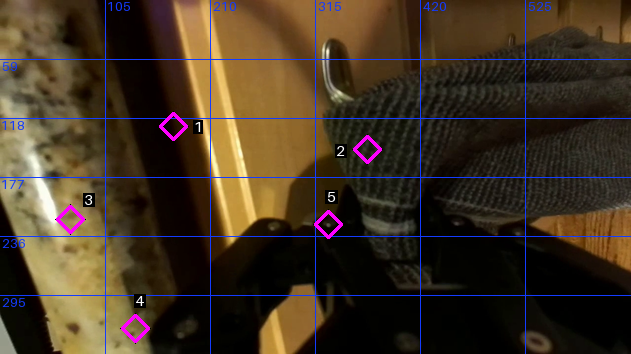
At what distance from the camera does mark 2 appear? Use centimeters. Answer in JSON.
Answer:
{"answer_cm": 14.2}
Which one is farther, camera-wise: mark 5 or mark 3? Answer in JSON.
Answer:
{"answer": "mark 5"}
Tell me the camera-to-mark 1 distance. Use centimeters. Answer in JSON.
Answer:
{"answer_cm": 13.6}
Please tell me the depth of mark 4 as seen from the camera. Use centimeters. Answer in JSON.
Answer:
{"answer_cm": 10.8}
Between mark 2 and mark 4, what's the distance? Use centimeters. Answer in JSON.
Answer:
{"answer_cm": 9.9}
